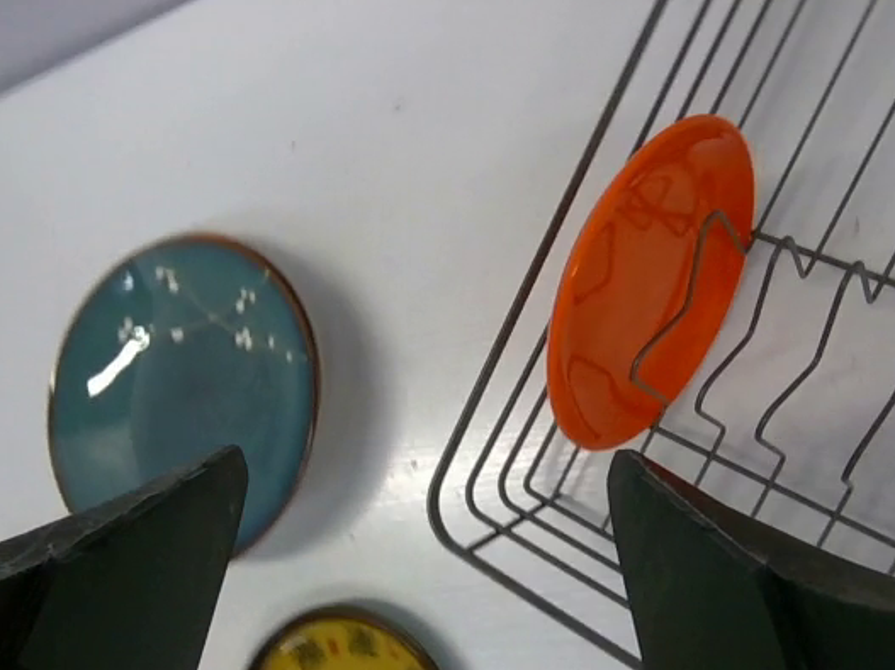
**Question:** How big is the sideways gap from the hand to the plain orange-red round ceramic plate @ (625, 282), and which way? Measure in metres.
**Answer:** right by 0.075 metres

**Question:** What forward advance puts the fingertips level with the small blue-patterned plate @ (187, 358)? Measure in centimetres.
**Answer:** 21.0 centimetres

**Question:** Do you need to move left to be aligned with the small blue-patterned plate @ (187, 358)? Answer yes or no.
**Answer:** yes

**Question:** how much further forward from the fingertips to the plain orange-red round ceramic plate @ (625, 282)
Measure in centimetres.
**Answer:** 11.9 centimetres

